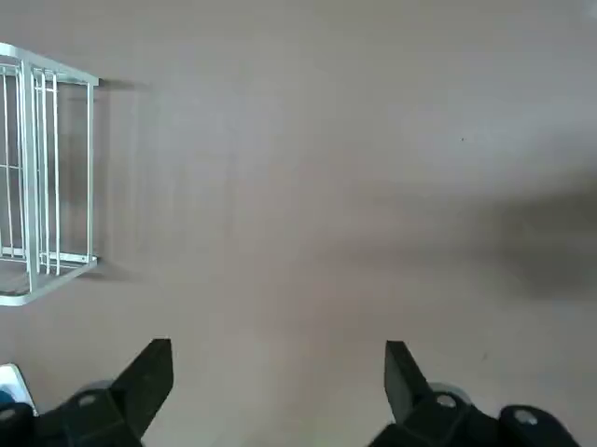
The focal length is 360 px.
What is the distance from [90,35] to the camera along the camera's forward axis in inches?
22.07

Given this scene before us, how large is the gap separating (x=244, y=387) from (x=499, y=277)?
0.503m

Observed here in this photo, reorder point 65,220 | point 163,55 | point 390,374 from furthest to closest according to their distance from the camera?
point 65,220
point 163,55
point 390,374

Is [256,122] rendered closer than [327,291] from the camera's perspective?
Yes

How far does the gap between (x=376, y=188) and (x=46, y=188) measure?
0.546 m

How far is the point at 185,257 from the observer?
629mm

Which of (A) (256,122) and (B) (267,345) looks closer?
(A) (256,122)

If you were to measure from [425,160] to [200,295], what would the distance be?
451 mm

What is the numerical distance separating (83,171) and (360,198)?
1.526ft

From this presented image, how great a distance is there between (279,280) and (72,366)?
0.427m

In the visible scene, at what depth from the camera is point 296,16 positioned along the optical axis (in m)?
0.552

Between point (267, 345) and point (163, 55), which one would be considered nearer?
point (163, 55)

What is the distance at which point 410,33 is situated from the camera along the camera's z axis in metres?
0.555

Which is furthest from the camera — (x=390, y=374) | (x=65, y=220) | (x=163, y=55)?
(x=65, y=220)

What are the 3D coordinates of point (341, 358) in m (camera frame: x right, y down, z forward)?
(0.077, 0.238, 0.663)

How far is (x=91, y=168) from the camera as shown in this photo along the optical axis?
0.599 metres

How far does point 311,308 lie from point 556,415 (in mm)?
514

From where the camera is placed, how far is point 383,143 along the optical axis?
58.9cm

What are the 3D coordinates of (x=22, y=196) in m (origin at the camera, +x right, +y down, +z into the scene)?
(-0.471, -0.055, 0.609)

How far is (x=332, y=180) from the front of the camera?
0.601m

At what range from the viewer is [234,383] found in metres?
0.676

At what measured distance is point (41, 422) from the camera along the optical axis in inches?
3.79

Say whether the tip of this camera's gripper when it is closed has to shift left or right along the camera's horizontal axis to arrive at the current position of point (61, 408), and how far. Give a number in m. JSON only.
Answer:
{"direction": "left", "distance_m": 0.057}

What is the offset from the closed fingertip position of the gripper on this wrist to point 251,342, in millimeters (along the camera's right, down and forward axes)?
(-80, 157, 503)

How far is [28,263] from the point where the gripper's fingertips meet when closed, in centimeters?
47.4

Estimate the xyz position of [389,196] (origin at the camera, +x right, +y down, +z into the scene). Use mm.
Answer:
(149, -54, 605)

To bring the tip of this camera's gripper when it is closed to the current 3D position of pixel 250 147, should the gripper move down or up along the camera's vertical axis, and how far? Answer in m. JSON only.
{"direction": "up", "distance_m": 0.183}
